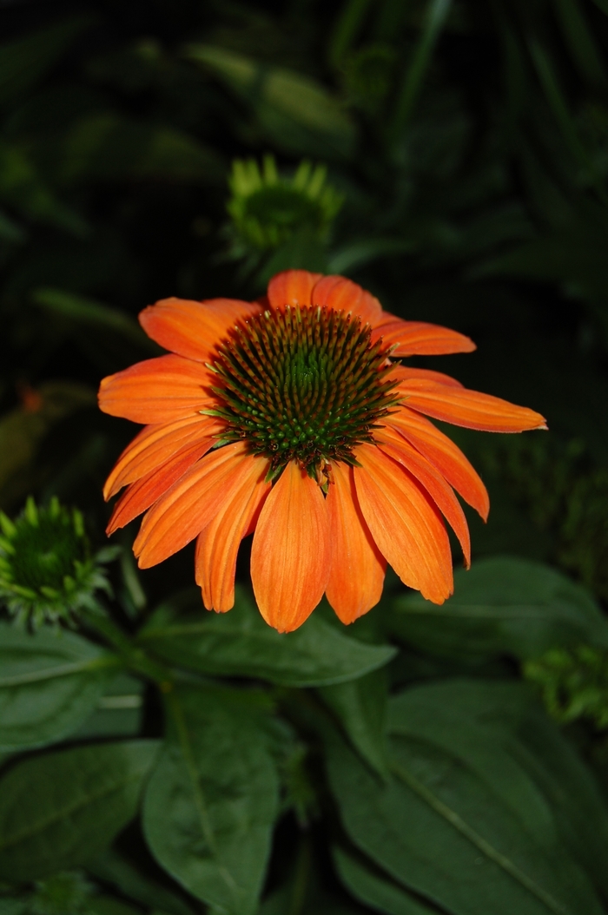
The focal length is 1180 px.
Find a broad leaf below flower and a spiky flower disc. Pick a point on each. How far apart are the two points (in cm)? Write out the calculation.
Broad leaf below flower: at (260, 646), depth ≈ 24.5 cm
Spiky flower disc: at (302, 386), depth ≈ 21.9 cm
Offset in the image plane ≈ 5.3 cm
Depth offset = 24.5 − 21.9 = 2.6 cm
Total distance = √(offset in the image plane² + depth offset²) = √(5.3² + 2.6²) = 5.9 cm
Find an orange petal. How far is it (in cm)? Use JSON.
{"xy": [291, 551], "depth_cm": 20.3}
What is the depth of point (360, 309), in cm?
23.6
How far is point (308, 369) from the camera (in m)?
0.222
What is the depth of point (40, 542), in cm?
23.3
